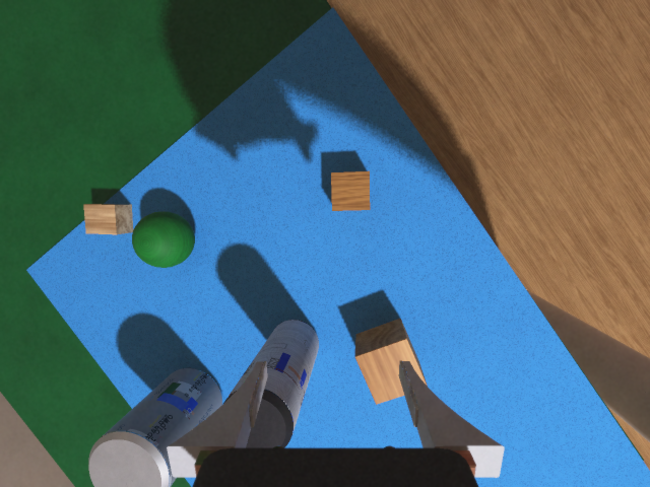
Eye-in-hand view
the can located at (x=282, y=383) further than 400 millimeters from cam No.
What's the camera's distance to the block located at (x=350, y=191), in millimetres? Leave out the unit. 286
Give me the range from the camera to the ball located at (x=163, y=239). Use millimetres. Leave out the unit. 295
